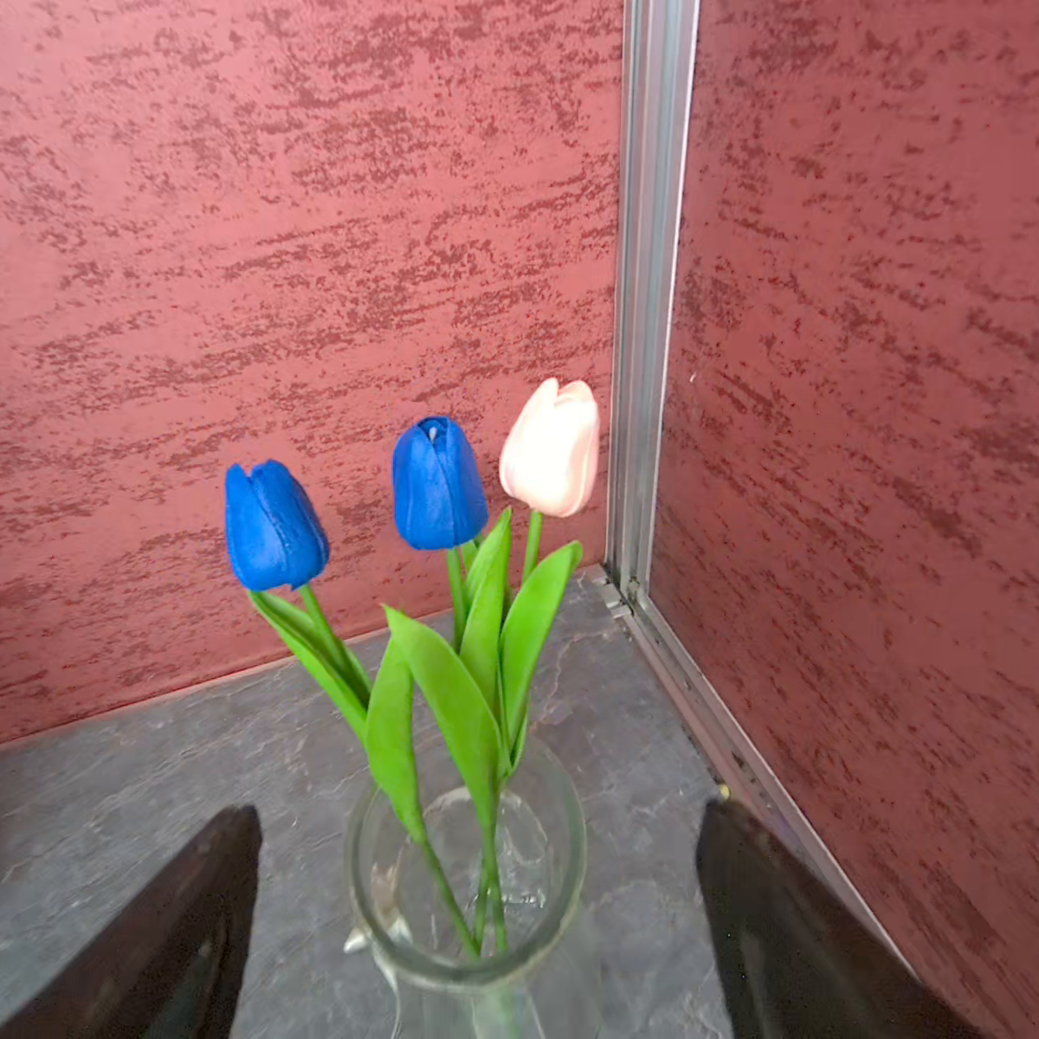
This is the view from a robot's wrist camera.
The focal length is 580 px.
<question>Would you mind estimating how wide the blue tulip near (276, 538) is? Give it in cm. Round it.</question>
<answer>3 centimetres.</answer>
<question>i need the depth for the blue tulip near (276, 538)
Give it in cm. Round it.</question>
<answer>20 centimetres.</answer>
